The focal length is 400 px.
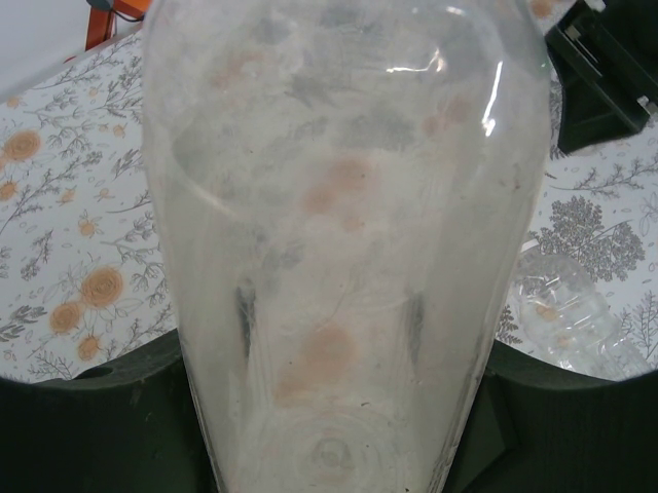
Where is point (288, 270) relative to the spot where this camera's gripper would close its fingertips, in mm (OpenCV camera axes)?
(-40, 6, 280)

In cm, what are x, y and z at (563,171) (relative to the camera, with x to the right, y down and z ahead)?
(23.8, -7.6, 39.7)

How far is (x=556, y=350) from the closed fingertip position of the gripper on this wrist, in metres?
0.281

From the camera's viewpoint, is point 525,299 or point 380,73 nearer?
point 525,299

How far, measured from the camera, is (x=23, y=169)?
429 millimetres

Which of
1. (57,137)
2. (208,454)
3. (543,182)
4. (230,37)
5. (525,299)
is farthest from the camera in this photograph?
(230,37)

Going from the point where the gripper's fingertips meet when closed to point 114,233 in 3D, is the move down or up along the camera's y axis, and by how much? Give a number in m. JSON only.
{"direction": "up", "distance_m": 0.032}

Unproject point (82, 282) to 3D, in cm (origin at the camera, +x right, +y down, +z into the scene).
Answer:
(-23.1, 3.4, 38.1)

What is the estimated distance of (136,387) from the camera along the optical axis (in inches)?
2.50

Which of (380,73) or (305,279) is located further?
(380,73)

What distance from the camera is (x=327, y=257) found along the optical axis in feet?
1.414

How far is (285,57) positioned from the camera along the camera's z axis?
48.3 cm

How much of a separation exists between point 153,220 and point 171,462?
1.186 feet

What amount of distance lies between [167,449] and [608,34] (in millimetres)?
341

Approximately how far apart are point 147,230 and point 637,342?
1.495ft

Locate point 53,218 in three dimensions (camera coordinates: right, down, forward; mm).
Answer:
(-277, -30, 407)

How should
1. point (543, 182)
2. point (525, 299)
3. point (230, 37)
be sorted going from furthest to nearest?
point (230, 37), point (543, 182), point (525, 299)

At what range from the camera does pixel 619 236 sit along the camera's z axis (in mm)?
371

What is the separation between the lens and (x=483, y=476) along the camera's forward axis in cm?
7.3

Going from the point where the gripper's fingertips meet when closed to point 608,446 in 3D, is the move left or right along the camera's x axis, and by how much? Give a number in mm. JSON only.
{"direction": "right", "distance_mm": 30}

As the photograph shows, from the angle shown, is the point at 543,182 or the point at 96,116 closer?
the point at 543,182

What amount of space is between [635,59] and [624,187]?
0.533 ft

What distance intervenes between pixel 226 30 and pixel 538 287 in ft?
1.500

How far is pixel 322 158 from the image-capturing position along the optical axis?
45.3 cm

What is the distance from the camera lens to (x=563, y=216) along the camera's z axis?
1.250ft

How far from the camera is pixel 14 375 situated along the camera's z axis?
354 millimetres

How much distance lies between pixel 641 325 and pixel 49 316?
0.529 meters
